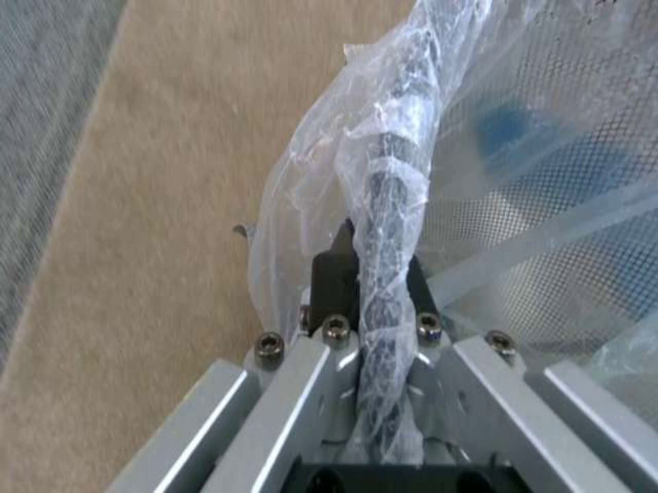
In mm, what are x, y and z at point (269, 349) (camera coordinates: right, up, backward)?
(-17, -22, -97)

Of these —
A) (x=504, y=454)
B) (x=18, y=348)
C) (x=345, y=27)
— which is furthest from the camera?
(x=345, y=27)

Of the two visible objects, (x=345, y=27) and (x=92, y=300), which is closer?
(x=92, y=300)

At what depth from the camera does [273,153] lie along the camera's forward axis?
1.526 ft

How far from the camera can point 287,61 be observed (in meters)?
0.50

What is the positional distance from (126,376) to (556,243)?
429 millimetres

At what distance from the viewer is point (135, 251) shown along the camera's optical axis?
400 mm

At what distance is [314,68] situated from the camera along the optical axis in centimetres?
50.6

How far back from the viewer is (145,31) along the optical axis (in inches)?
17.96

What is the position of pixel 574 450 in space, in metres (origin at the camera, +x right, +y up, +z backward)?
(0.046, -0.028, -0.061)

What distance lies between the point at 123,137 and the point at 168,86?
78mm

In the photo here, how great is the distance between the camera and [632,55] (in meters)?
0.17

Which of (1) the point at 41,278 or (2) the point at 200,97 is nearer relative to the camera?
(1) the point at 41,278

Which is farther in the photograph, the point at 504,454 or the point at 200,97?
the point at 200,97

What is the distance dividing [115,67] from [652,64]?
1.759ft

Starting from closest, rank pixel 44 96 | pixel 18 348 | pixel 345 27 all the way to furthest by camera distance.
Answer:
pixel 18 348 < pixel 44 96 < pixel 345 27

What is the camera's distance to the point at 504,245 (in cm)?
25.2

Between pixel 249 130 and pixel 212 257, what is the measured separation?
5.64 inches

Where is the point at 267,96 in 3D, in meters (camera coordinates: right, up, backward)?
(-0.086, 0.166, -0.479)

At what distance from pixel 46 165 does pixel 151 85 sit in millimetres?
145

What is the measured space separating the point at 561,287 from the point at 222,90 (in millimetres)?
433

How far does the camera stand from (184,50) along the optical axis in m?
0.46

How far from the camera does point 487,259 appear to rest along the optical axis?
0.26m
